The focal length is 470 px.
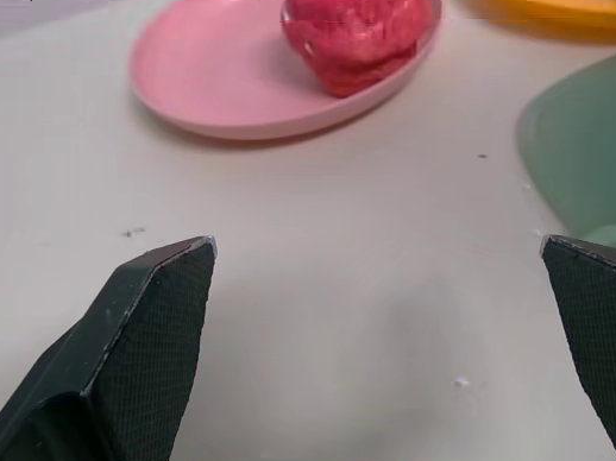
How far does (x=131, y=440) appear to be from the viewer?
6.6 centimetres

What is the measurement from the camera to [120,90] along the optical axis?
315mm

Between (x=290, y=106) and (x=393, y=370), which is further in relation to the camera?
(x=290, y=106)

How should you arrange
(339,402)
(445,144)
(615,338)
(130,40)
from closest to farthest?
(615,338)
(339,402)
(445,144)
(130,40)

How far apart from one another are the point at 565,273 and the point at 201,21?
0.329 metres

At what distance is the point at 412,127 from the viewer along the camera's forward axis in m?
0.232

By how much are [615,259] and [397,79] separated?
0.186 m

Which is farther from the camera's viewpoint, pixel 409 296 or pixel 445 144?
pixel 445 144

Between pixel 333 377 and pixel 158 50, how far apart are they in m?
0.267

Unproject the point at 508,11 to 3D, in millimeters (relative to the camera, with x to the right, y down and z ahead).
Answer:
(126, -138, 280)

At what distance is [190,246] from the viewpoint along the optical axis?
0.303 feet

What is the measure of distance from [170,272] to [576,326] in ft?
0.247

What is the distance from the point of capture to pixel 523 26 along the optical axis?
10.54 inches

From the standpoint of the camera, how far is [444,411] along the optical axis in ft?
0.463

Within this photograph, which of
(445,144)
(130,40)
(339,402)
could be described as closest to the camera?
(339,402)

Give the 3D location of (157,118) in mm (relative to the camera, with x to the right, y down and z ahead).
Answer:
(-90, -68, 285)

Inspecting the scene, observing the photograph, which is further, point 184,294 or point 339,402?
point 339,402

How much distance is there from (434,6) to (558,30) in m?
0.073

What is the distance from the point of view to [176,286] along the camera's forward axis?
82 millimetres

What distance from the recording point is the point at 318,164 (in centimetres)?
23.0

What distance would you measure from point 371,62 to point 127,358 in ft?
0.689

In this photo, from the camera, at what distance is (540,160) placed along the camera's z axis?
0.199 m

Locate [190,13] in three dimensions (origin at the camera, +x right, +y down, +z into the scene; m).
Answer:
(-0.087, -0.162, 0.347)
